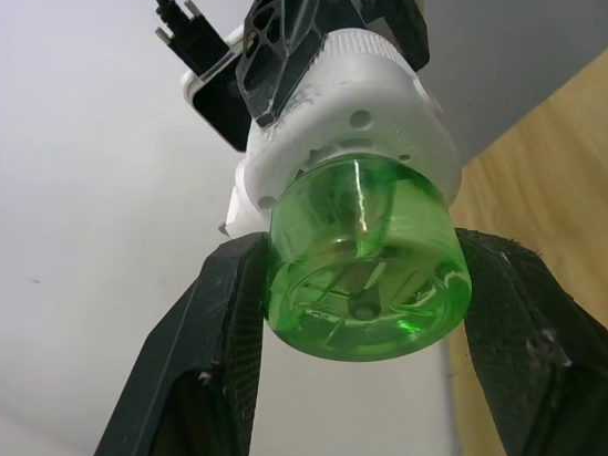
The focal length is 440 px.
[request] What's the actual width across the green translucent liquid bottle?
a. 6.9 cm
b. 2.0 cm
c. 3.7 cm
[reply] c
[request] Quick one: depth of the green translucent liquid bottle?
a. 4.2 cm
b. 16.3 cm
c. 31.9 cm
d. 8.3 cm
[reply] d
